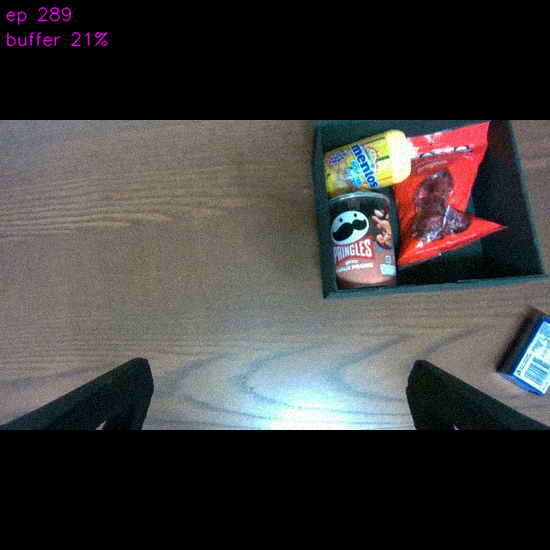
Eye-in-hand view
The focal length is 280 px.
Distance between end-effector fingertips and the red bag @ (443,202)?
30.0cm

